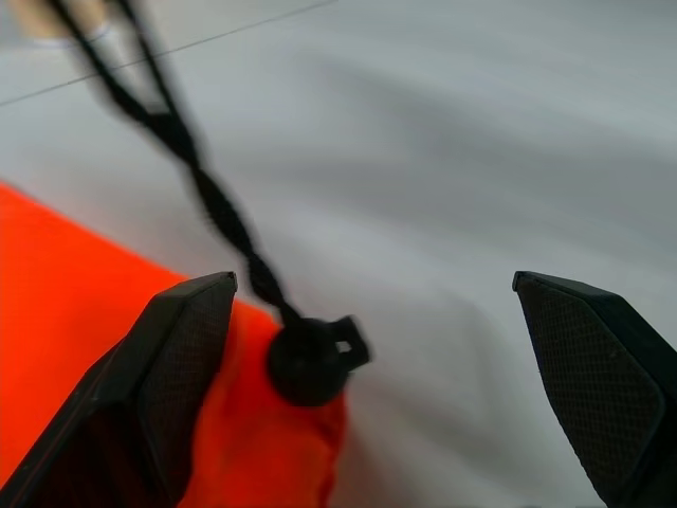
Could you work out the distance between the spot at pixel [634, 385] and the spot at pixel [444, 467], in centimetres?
roughly 7.0 centimetres
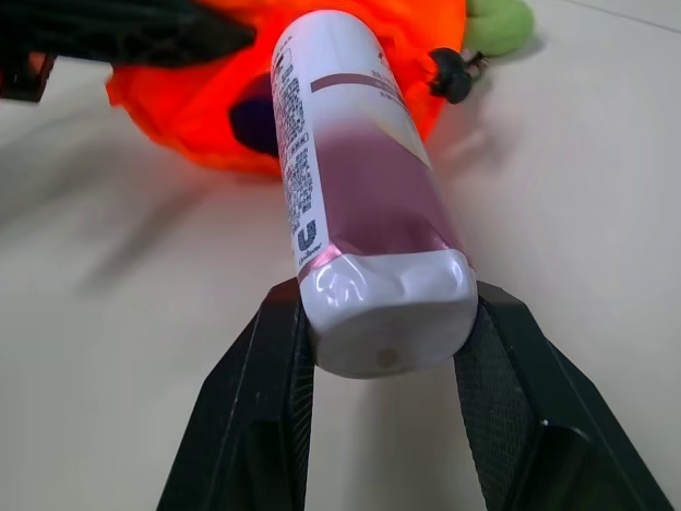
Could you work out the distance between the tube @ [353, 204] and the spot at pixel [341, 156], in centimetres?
roughly 1.4 centimetres
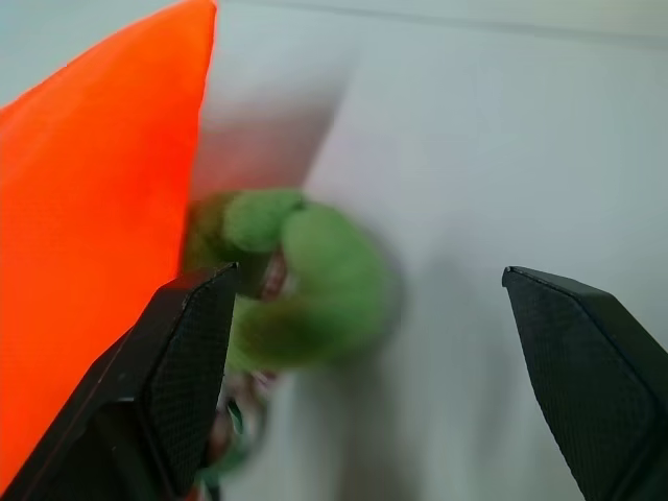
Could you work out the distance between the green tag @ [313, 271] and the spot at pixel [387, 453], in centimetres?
roughly 5.3 centimetres
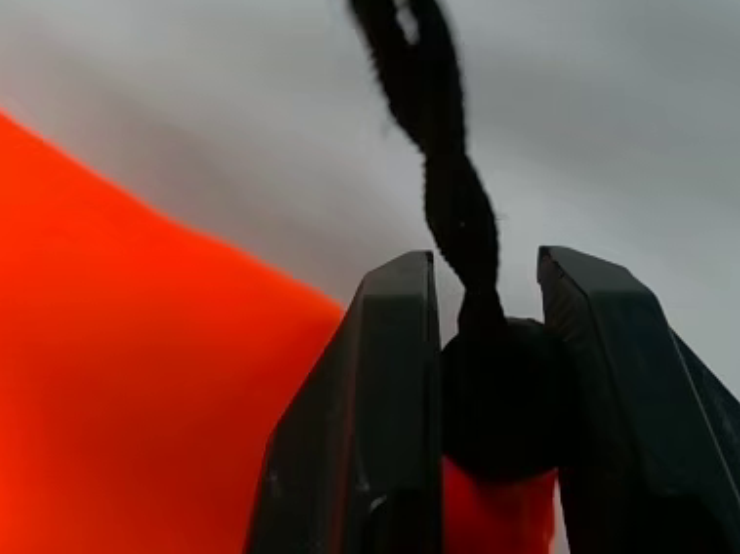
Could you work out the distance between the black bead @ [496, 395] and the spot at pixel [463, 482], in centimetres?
roughly 1.7 centimetres
